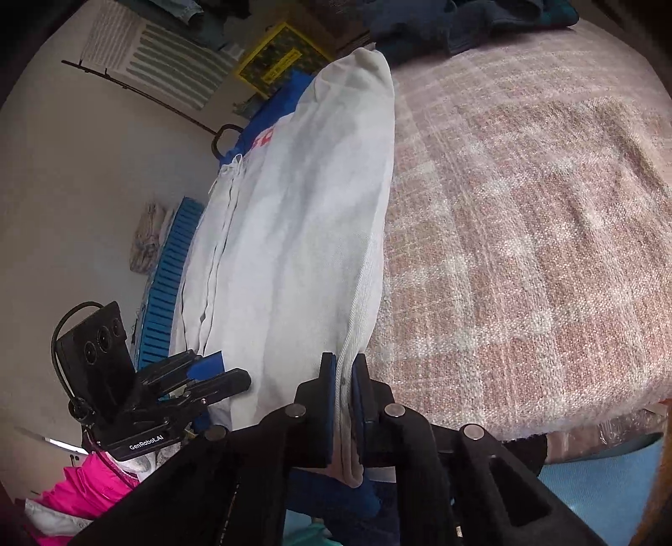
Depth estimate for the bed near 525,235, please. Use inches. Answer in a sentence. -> The bed near 525,235 lies at roughly 4 inches from the camera.
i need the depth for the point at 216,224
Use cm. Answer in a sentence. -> From where the picture was taken, the point at 216,224 is about 40 centimetres away.
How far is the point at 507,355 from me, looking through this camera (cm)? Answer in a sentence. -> In camera coordinates, the point at 507,355 has a depth of 10 centimetres.
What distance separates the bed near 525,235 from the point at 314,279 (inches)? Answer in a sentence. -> The actual distance between the bed near 525,235 and the point at 314,279 is close to 5 inches.
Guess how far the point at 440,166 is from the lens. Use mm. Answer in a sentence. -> The point at 440,166 lies at roughly 161 millimetres from the camera.
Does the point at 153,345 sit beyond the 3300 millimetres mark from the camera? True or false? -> false
